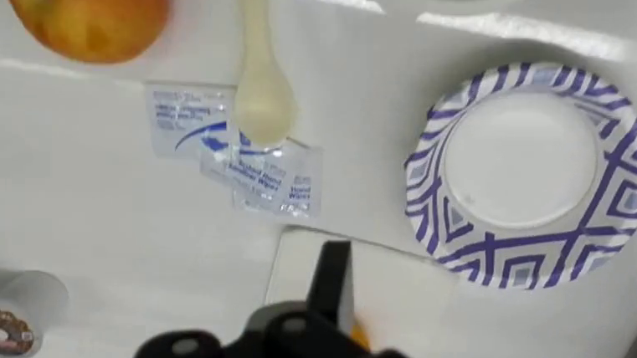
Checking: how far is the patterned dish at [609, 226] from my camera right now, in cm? About 36.3 cm.
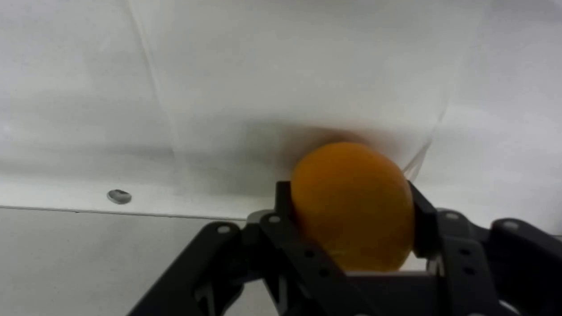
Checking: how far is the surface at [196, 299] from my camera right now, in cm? About 8.6 cm.
